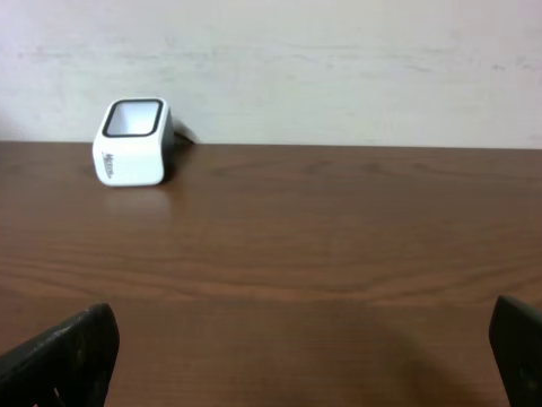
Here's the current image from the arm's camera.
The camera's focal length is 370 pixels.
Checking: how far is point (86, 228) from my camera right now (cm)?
Roughly 42.0 centimetres
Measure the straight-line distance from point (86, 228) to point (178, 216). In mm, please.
Roughly 100 millimetres
